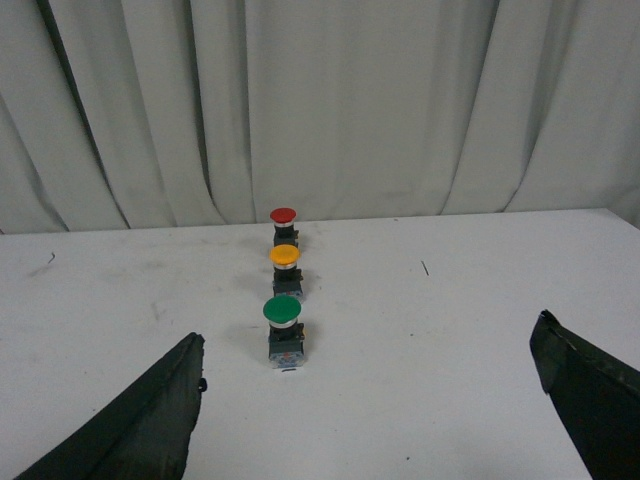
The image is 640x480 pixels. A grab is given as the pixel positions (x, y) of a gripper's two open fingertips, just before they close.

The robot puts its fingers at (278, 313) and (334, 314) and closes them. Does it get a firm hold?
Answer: No

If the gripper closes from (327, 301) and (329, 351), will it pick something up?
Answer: No

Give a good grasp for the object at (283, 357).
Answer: [[256, 332], [311, 325]]

